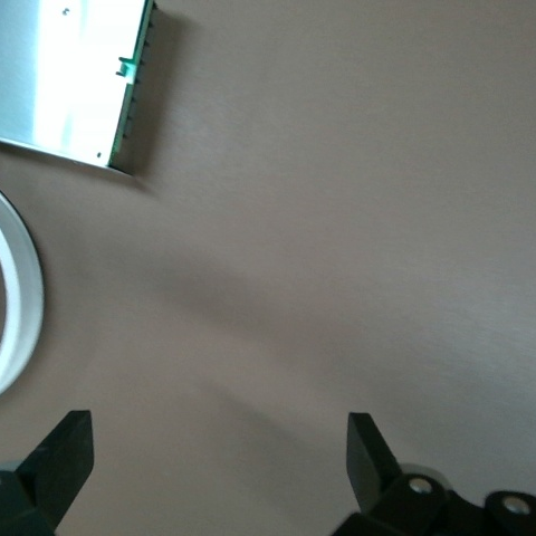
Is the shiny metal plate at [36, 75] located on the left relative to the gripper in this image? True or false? True.
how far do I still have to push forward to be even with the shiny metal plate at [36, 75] That'd be 5.6 cm.
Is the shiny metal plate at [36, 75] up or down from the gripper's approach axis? It's up in the gripper's frame.
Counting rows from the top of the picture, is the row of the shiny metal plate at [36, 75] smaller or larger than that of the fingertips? The row number is smaller for the shiny metal plate at [36, 75].
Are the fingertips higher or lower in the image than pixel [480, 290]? In the image, the fingertips appear lower than pixel [480, 290].
